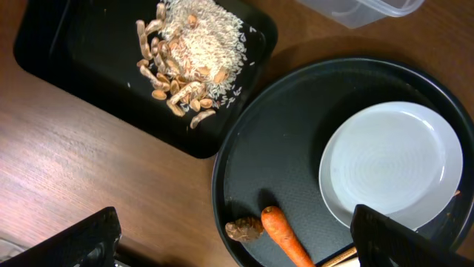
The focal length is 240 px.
Input: What's the offset between my fingertips and the carrot, per axis of my own frame? Measure in centimeters. Leave out the unit. Count left and down and forward as positive.
Output: (-5.3, +17.9, +16.9)
Input: Is the white plate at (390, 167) sitting left or right of the fingertips?
Output: right
Input: Say the move that gets the fingers lined up with the shallow black rectangular tray at (78, 49). Measure in centimeters. Leave out the unit. Use signs: + is left and down.
Output: (+20.8, -3.5)
Input: How far forward of the tool tip is the round black tray at (267, 162), along the tool axis? Measure in centimeters. Leave out the unit.
Output: 21.5
